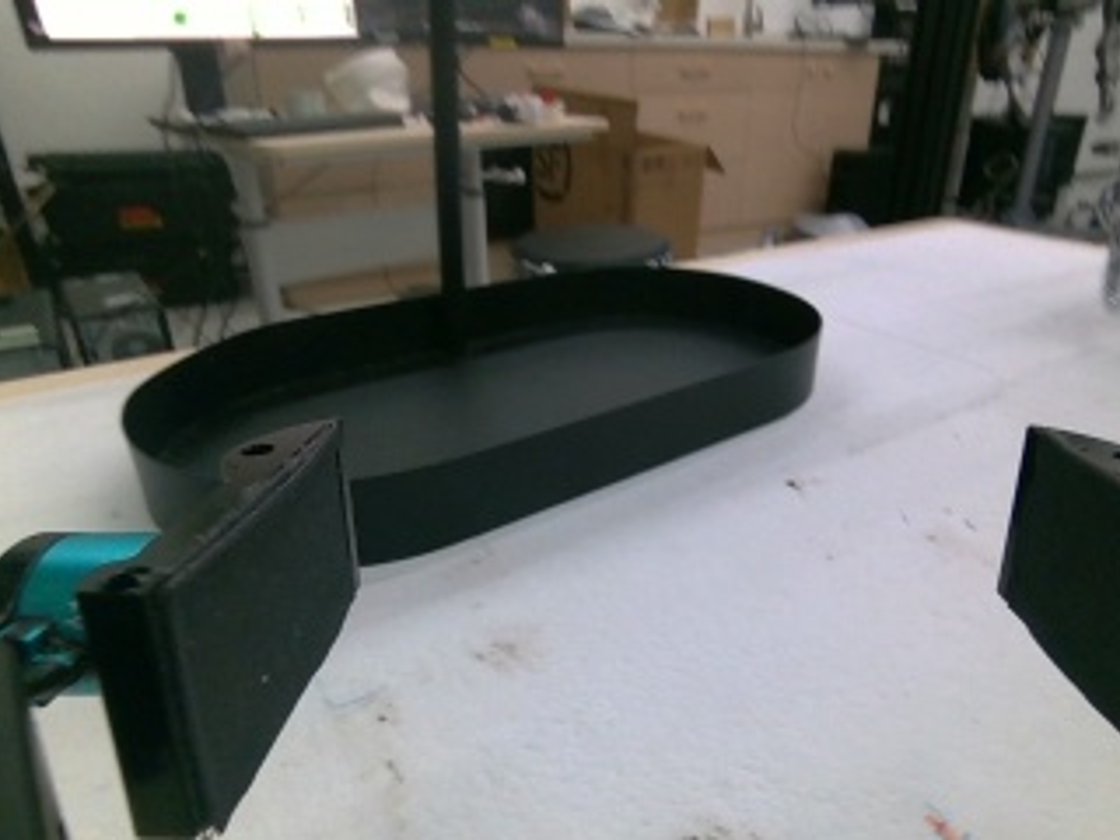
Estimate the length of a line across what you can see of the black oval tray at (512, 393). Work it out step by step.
True span ≈ 25.3 cm
Edge pixels: (140, 476), (815, 355)
Span in pixels = √((815 − 140)² + (476 − 355)²) = 686 px
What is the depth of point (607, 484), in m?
0.27
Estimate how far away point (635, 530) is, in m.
0.25
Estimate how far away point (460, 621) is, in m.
0.21
